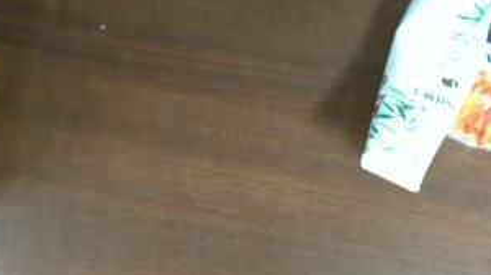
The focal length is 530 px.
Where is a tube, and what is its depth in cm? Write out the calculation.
Pixel: (437, 54)
Opposite edges: (402, 23), (483, 57)
Apparent span = √((483 - 402)² + (57 - 23)²) = 88 px
Actual span ≈ 6.5 cm
Depth = focal length · actual span / apparent span = 530 · 6.5 / 88 = 39.1 cm
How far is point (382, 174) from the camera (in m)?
0.402
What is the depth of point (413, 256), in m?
0.430
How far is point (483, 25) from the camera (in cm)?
38.4
